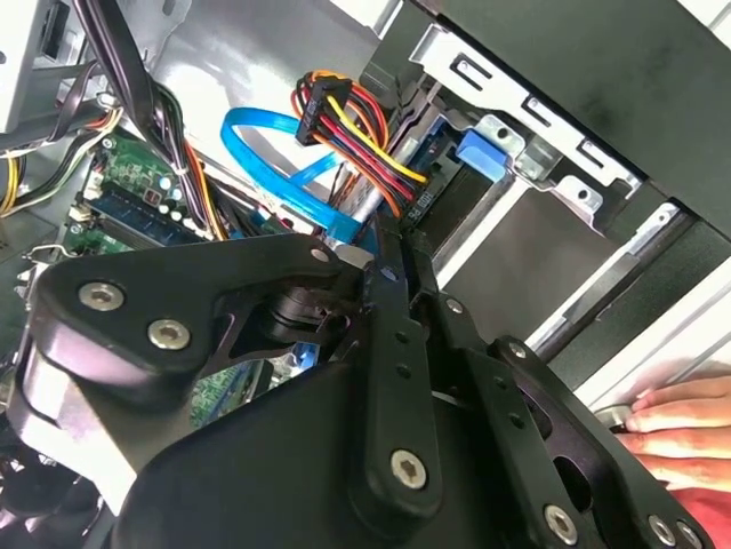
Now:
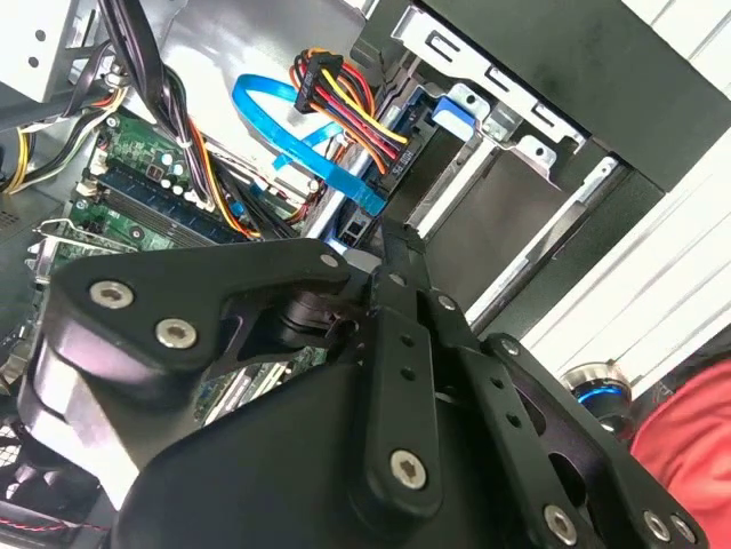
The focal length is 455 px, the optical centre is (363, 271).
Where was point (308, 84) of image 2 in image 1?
[312, 112]
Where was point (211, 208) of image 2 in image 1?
[211, 237]
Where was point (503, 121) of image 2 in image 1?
[539, 158]
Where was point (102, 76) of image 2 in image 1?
[97, 95]
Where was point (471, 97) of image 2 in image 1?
[502, 131]
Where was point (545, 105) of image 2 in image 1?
[594, 143]
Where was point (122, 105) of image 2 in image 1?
[119, 126]
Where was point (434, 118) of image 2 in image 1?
[459, 154]
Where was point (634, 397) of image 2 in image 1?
hidden
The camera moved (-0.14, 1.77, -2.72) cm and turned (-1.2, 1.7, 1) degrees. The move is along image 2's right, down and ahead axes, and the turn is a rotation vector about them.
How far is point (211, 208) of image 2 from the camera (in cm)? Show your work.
Same point in image 1: (211, 237)
Lens distortion: small
Corrected for the turn = (211, 237) rotated by (1.2, -1.7, -1) degrees = (195, 230)
Shift in y = 230 - 208 = 22 px
Pixels from centre = 230 - 271 = -41 px
Depth = (focal length * move down - pixels from centre * move ahead) / shift = (455 * 1.77 - (-41) * (-2.72)) / 22 = (805.35 - 111.52) / 22 = 693.83 / 22 = 31.5 cm
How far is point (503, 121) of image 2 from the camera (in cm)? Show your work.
Same point in image 1: (539, 158)
Lens distortion: small
Corrected for the turn = (539, 158) rotated by (1.2, -1.7, -1) degrees = (523, 146)
Shift in y = 146 - 121 = 25 px
Pixels from centre = 146 - 271 = -125 px
Depth = (focal length * move down - pixels from centre * move ahead) / shift = (455 * 1.77 - (-125) * (-2.72)) / 25 = (805.35 - 340) / 25 = 465.35 / 25 = 18.6 cm
